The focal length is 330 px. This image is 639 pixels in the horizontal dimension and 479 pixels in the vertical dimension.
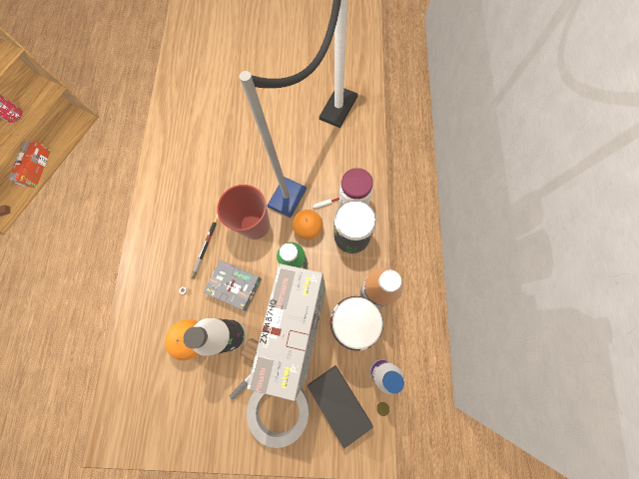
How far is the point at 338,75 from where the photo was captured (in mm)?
642

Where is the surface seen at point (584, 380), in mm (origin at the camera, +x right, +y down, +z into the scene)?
(468, 249, 575)

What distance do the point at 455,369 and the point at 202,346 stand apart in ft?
3.327

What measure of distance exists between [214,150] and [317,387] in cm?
54.5

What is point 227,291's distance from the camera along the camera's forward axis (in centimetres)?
62.3

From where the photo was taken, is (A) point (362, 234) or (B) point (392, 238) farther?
(B) point (392, 238)

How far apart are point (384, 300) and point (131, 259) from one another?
525mm

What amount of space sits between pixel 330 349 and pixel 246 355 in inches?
6.15

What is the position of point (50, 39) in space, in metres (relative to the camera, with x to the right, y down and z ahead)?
(-1.418, -1.055, 1.717)

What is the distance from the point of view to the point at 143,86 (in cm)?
161.3

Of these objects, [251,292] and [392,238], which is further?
[392,238]

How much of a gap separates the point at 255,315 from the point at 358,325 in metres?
0.235

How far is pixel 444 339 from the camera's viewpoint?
1245 millimetres

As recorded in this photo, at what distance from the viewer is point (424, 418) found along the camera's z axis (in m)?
1.176

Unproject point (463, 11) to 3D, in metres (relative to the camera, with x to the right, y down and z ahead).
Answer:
(0.508, -0.804, 1.148)

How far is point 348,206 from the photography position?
1.879ft

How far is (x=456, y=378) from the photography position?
1165 mm

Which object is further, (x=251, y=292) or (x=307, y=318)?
(x=251, y=292)

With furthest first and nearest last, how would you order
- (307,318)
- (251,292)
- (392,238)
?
(392,238) → (251,292) → (307,318)

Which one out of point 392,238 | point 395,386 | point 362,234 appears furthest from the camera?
point 392,238

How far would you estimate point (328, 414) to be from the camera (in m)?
0.560

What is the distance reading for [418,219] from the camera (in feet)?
4.514

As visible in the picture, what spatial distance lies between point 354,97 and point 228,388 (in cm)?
66.6
